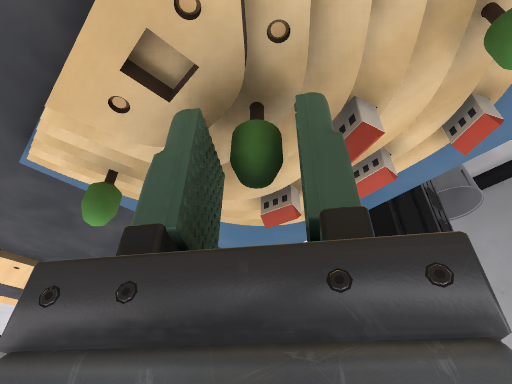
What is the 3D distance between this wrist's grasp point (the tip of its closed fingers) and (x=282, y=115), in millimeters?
24

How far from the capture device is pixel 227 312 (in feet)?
0.20

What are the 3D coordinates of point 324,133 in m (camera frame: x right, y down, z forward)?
(0.020, -0.017, 0.097)

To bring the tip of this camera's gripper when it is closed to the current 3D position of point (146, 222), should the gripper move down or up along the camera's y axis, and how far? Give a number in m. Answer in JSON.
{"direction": "down", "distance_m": 0.029}

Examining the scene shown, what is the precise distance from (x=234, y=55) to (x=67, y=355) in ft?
0.32

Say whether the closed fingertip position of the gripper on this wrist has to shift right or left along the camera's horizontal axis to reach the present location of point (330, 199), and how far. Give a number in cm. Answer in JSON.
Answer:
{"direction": "right", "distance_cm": 1.9}

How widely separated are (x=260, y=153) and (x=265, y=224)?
0.367 ft

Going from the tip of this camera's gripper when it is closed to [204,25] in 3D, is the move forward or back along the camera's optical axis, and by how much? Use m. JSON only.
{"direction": "back", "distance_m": 0.023}

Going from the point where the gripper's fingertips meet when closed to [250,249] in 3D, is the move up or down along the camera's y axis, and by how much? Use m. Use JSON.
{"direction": "down", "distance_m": 0.033}

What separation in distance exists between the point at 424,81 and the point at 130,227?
6.02 inches

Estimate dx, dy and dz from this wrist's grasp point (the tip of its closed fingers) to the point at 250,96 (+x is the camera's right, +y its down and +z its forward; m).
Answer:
(-0.002, -0.020, 0.008)

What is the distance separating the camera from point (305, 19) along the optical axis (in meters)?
0.11

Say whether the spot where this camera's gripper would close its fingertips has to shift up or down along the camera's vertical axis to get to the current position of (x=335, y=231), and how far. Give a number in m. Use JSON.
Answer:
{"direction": "down", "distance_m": 0.030}

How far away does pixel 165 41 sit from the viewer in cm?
11.1

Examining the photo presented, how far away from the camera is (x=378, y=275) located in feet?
0.20

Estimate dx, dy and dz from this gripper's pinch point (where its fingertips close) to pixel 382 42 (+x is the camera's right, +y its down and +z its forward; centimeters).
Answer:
(5.3, -4.2, 0.8)

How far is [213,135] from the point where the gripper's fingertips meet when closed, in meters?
0.03

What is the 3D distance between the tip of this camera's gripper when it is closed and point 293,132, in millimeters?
41

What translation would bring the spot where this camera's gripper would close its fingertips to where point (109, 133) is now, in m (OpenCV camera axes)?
(-0.064, -0.005, 0.013)

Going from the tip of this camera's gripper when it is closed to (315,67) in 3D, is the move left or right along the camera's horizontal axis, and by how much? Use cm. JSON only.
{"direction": "right", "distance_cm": 2.5}
